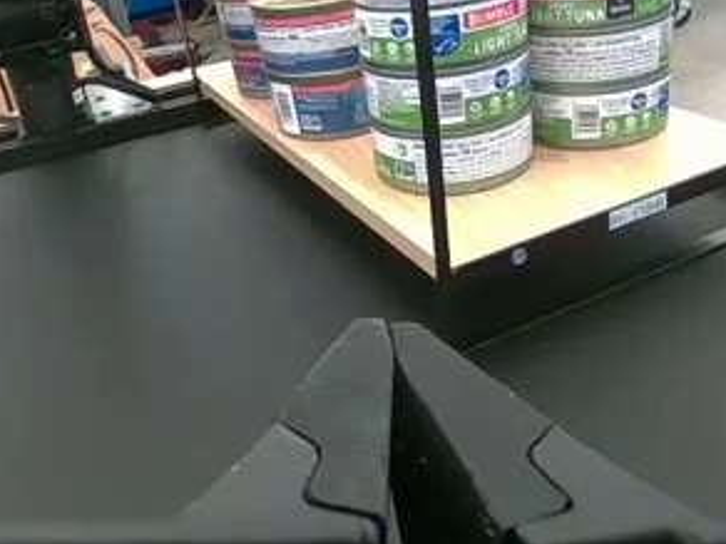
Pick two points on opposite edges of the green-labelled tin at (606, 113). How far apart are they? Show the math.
True span ≈ 6.8 cm
Opposite edges: (536, 123), (667, 106)
Apparent span = sqrt((667 - 536)^2 + (123 - 106)^2) = 132 px
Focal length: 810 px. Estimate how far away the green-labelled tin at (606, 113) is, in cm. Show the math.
Depth = focal length * true span / apparent span = 810 * 6.8 / 132 = 41.7 cm
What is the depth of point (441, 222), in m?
0.338
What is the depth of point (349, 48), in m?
0.474
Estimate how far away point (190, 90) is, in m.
0.752
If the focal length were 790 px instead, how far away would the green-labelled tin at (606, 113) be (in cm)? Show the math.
Depth = focal length * true span / apparent span = 790 * 6.8 / 132 = 40.7 cm
